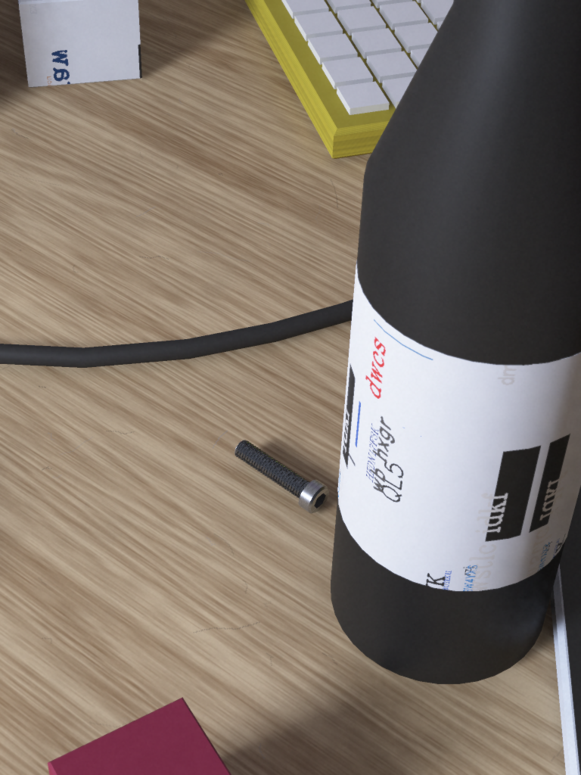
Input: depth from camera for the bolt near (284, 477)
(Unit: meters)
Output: I'd estimate 0.400 meters.
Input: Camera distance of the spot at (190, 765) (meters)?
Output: Roughly 0.302 meters.
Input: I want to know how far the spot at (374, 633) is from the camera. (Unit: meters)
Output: It's about 0.355 meters away.
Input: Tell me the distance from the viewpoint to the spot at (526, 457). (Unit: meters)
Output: About 0.299 meters.
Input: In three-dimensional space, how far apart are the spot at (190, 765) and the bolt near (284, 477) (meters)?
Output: roughly 0.116 meters
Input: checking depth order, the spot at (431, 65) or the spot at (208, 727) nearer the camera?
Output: I'd say the spot at (431, 65).
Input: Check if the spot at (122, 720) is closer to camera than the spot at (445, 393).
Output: No
